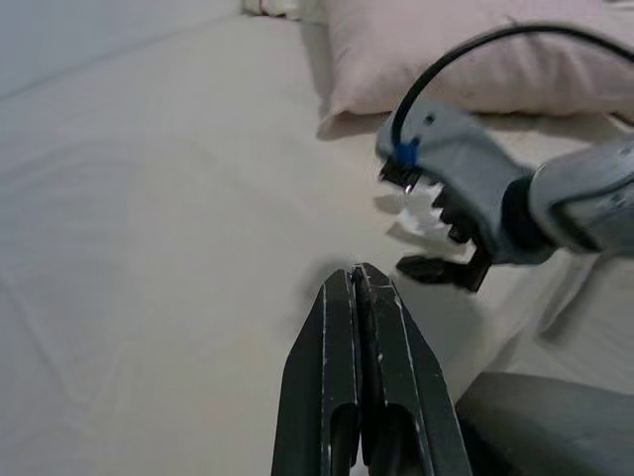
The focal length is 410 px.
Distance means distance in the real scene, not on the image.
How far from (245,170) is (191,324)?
0.667 feet

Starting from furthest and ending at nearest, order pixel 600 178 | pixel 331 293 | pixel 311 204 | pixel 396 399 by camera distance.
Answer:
1. pixel 311 204
2. pixel 600 178
3. pixel 331 293
4. pixel 396 399

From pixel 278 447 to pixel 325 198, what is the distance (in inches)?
14.78

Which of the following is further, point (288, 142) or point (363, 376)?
point (288, 142)

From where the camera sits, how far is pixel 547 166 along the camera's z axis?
23.4 cm

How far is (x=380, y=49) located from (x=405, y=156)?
0.258 m

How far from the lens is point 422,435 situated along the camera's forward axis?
0.202 feet

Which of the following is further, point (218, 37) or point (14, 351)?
point (218, 37)

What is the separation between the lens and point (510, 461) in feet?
1.135

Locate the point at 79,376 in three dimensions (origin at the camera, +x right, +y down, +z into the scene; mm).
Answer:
(-202, 115, 336)

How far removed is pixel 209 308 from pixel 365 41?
1.167 ft

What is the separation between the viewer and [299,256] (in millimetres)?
389

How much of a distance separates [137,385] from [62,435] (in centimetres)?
6.1

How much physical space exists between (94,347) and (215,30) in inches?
28.64

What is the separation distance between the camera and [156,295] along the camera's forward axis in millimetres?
379

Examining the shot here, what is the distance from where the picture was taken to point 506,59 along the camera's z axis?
0.443 m

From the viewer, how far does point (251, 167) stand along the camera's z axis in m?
0.486

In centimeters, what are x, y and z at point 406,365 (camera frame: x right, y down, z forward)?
(1.4, 2.2, 6.9)

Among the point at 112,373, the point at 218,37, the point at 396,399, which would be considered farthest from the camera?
the point at 218,37

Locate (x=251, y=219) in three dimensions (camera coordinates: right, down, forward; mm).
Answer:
(-75, -19, 427)

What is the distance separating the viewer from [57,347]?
35.6cm

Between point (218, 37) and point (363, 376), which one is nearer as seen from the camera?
point (363, 376)

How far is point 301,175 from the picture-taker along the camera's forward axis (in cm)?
46.5
